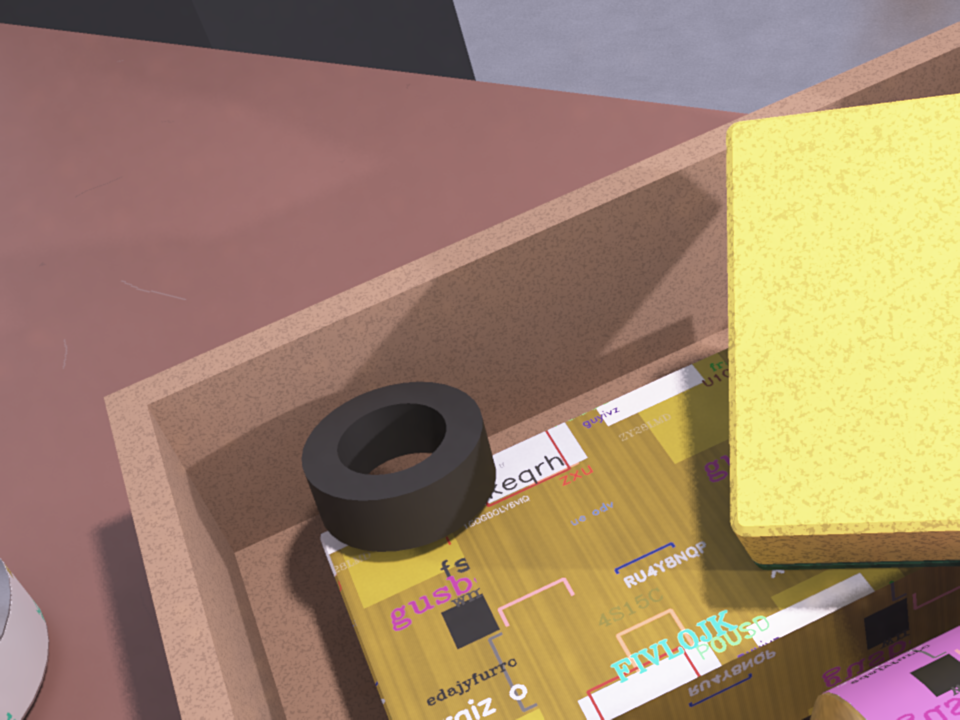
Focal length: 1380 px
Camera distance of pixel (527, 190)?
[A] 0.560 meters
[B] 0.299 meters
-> A
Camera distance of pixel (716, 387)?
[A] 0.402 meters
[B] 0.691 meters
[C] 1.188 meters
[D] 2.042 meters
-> A
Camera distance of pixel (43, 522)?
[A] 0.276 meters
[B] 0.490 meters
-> B
